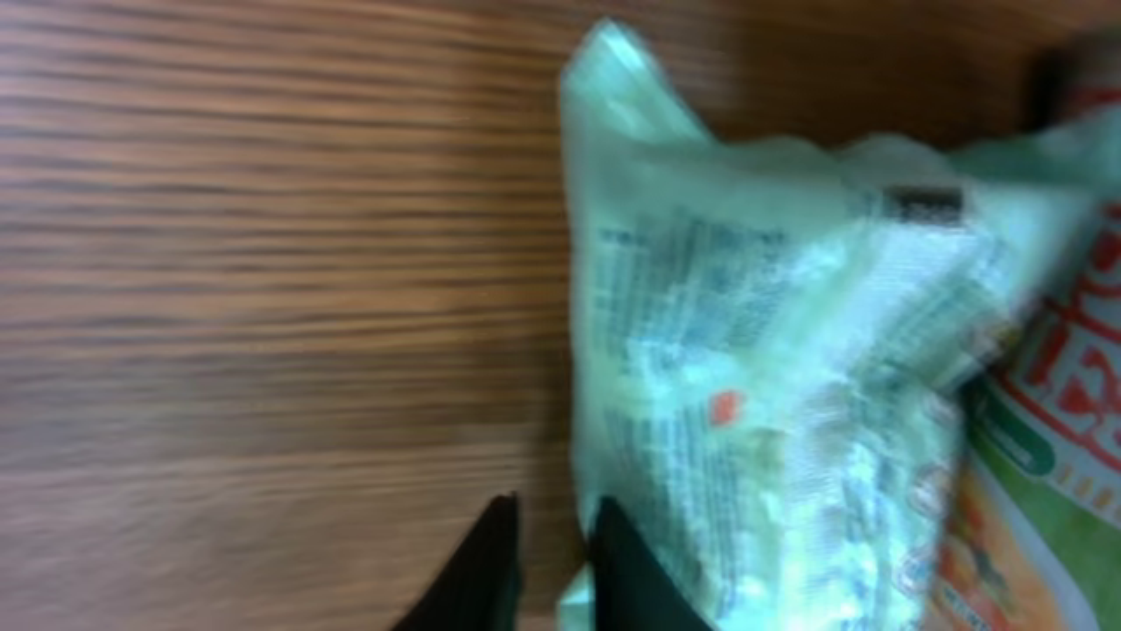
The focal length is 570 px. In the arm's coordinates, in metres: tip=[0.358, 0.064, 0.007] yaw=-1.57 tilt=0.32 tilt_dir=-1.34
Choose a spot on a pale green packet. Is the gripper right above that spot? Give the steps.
Pale green packet: at (803, 277)
Going straight down, the gripper lands at: (526, 463)
Error right in the picture ≈ 0.030 m
Error up in the picture ≈ 0.045 m
Picture right, in the arm's axes = (cos(yaw), sin(yaw)) = (cos(-1.57), sin(-1.57)) = (0.001, -1.000)
Picture up, in the arm's axes = (-sin(yaw), cos(yaw)) = (1.000, 0.001)
Move = error right × picture right + error up × picture up = 0.030 × (0.001, -1.000) + 0.045 × (1.000, 0.001) = (0.045, -0.030) m
Target = tip + move = (0.358, 0.064) + (0.045, -0.030) = (0.403, 0.034) m
Length of the move = √(0.045² + (-0.030)²) = 0.054 m
Lined up (within 0.02 m)? 0.054 ≥ 0.02, so no
